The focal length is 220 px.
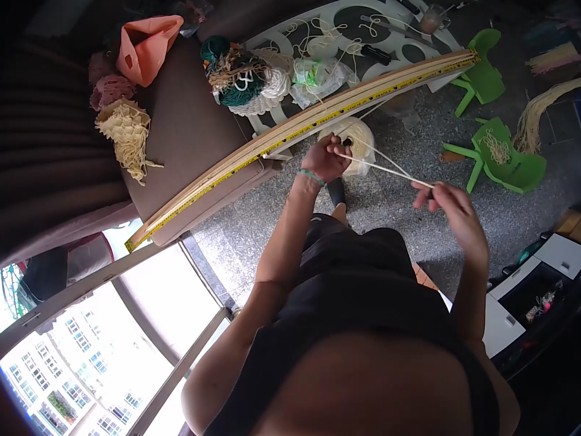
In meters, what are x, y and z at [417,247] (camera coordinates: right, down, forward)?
(0.735, 0.172, 1.136)

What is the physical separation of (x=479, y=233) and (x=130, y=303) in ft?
7.65

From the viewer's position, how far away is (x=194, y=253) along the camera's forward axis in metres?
1.38

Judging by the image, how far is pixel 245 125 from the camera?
29.63 inches

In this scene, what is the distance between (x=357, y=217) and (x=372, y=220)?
0.08 m

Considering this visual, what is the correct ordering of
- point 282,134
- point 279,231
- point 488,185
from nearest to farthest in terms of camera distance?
point 279,231 → point 282,134 → point 488,185

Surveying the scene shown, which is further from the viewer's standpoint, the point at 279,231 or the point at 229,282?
the point at 229,282

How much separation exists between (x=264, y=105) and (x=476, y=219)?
2.369ft

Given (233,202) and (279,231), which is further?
(233,202)

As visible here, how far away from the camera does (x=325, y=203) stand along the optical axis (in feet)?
3.89

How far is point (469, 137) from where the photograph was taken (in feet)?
3.04

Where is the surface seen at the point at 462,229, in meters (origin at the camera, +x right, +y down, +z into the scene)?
(0.219, 0.015, 0.223)

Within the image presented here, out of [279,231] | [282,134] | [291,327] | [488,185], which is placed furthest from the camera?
[488,185]

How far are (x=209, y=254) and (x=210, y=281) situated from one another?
19.1 centimetres

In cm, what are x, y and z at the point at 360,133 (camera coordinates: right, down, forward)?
(31.3, -38.8, 93.2)

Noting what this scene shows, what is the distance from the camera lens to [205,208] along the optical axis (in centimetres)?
88.9

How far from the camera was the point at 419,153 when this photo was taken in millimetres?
1029

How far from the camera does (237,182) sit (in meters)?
0.83

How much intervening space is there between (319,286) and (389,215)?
102.4 cm

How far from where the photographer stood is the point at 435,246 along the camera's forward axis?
1.11m

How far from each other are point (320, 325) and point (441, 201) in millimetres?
215

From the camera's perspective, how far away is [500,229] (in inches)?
39.09

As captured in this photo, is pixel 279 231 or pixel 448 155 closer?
pixel 279 231
